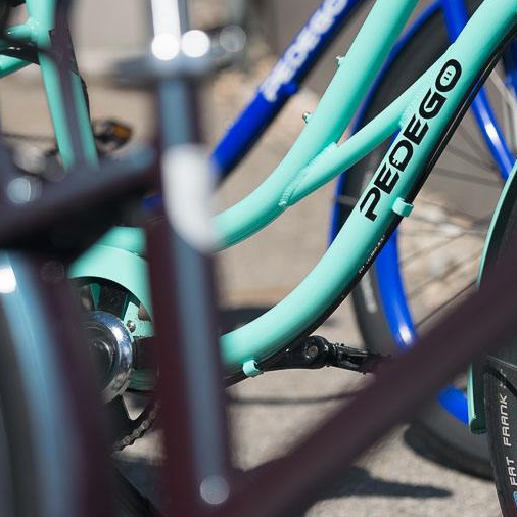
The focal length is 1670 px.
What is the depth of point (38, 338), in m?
1.22
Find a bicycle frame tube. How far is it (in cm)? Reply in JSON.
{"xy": [397, 162], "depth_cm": 156.9}
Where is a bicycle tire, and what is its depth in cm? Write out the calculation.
Position in the image: (373, 283)
Endpoints: (414, 34), (430, 455)
Apparent span = √((430 - 414)² + (455 - 34)²) = 421 px
Actual span ≈ 50.4 cm
Depth = focal length × actual span / apparent span = 1670 × 50.4 / 421 = 199.9 cm
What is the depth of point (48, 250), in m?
1.23
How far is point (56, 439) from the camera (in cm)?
120.8
